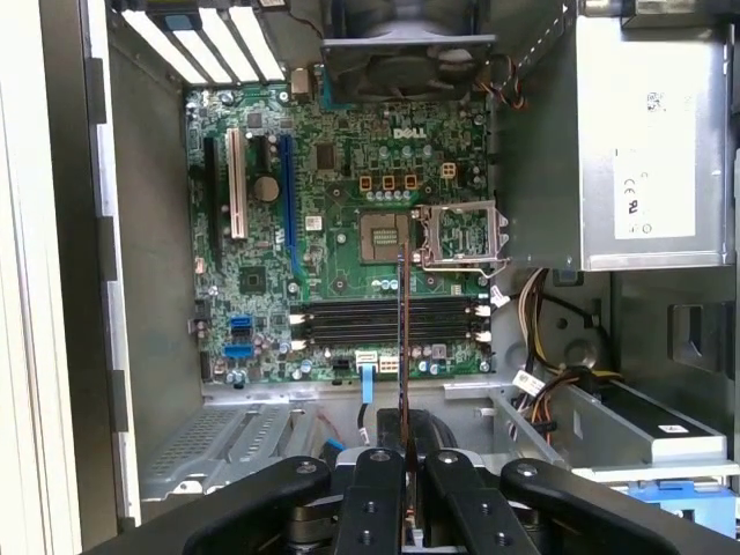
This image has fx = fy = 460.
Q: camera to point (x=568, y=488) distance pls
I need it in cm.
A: 9.9 centimetres.
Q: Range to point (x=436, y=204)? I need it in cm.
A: 37.4 centimetres.
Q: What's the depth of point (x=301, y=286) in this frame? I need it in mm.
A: 379 millimetres.
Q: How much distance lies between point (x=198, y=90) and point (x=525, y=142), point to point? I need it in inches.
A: 10.2 inches.
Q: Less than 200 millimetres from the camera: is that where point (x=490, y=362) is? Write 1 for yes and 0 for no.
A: 0
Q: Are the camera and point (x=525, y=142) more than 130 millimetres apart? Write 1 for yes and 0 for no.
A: 1
